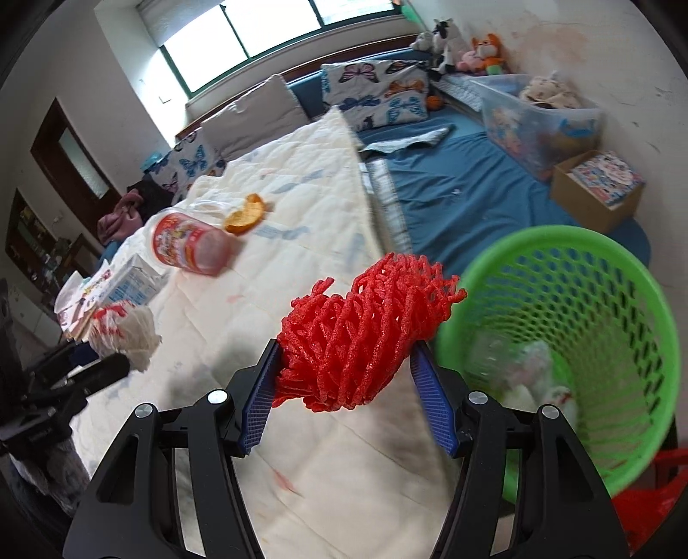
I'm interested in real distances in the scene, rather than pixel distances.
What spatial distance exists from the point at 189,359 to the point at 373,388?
223mm

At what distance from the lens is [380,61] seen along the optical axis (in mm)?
1086

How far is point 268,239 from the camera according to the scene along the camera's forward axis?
302mm

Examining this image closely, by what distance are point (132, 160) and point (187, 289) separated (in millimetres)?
2120

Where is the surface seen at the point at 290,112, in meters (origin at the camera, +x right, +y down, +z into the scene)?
(-0.314, -0.928, 1.262)

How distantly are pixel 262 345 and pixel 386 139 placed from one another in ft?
3.561

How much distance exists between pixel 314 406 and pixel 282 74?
1.983 metres

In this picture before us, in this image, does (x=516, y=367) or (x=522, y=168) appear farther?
(x=522, y=168)

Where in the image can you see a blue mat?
(473, 194)

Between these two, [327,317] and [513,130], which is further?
[513,130]

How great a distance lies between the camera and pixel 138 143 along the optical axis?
1370 mm

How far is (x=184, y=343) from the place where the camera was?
0.246 m

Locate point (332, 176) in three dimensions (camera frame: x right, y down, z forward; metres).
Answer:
(-0.018, -0.137, 0.340)

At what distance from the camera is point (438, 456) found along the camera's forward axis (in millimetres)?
122

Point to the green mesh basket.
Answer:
(559,267)

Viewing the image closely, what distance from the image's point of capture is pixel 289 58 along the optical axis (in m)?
1.549

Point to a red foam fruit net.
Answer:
(366, 340)

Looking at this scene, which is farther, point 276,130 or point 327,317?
point 276,130

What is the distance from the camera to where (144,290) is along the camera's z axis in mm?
315

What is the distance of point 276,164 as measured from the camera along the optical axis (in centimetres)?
44.0
